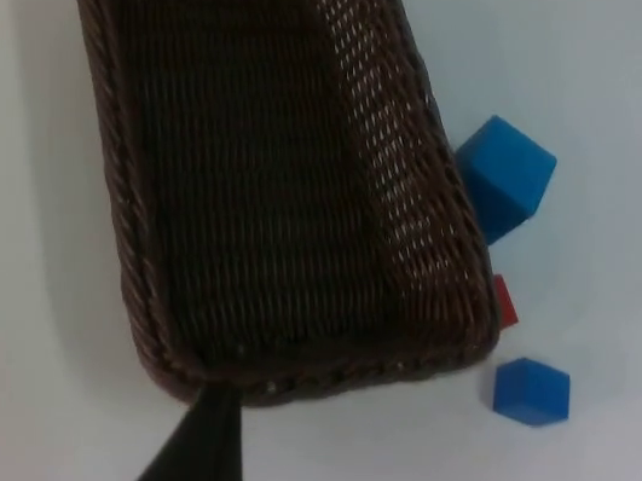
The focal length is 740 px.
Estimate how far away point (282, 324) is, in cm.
40.2
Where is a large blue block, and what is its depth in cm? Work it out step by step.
Pixel: (505, 171)
Opposite edges: (466, 143), (534, 213)
Size in the image = sqrt((534 - 466)^2 + (213 - 143)^2) = 98 px
True size: about 6.2 cm
Depth = focal length * true size / size in the image = 740 * 6.2 / 98 = 46.8 cm
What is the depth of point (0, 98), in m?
0.418
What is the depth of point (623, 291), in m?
0.501
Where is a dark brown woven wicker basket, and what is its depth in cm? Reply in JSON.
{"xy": [301, 249], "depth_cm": 42.5}
